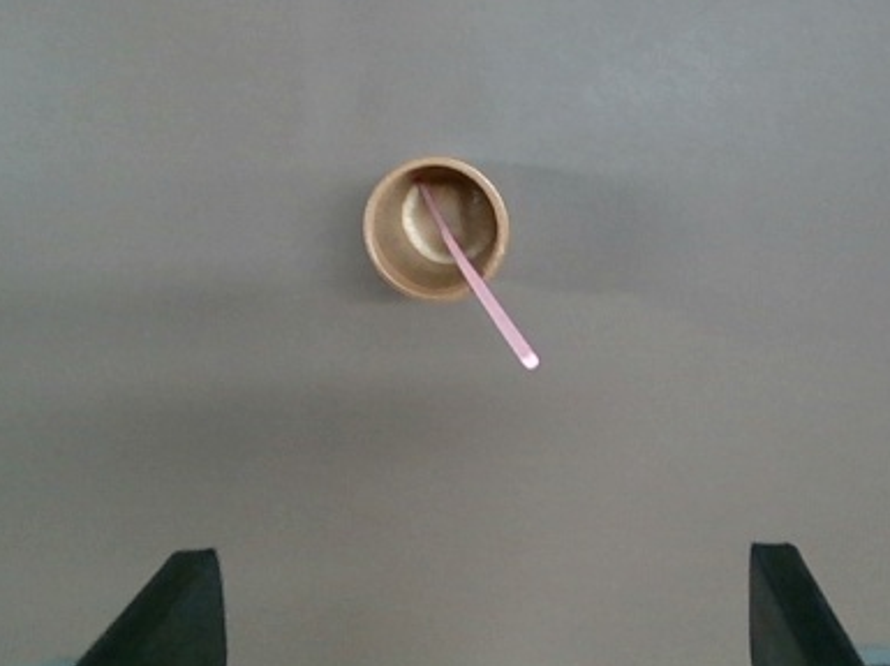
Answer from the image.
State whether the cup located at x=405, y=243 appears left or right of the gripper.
left

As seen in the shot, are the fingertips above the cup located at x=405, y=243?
no

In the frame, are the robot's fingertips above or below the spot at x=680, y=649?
above

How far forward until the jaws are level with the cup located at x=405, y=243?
approximately 0.427 meters

